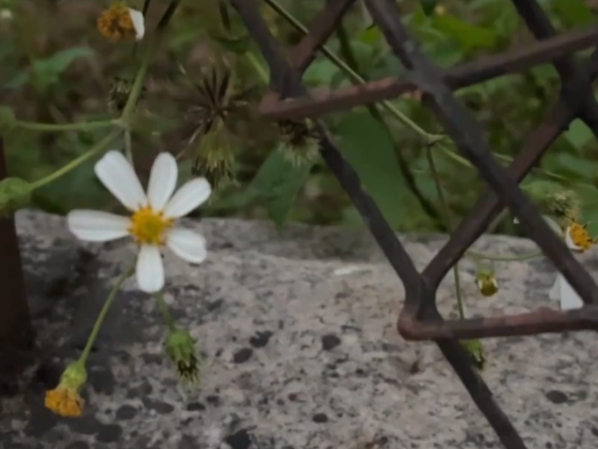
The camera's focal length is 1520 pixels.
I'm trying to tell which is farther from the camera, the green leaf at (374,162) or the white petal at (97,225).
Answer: Farther: the green leaf
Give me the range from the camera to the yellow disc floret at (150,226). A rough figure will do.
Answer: Maybe 34 centimeters.
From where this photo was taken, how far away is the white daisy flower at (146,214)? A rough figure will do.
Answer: Close to 34 centimeters.
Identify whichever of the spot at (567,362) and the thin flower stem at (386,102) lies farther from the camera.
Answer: The spot at (567,362), by depth.
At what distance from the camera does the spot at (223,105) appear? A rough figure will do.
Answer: Depth: 34 centimeters.
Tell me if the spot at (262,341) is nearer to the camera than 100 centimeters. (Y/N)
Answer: Y
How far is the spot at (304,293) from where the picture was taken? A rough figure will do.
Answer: I'd say 49 centimeters.
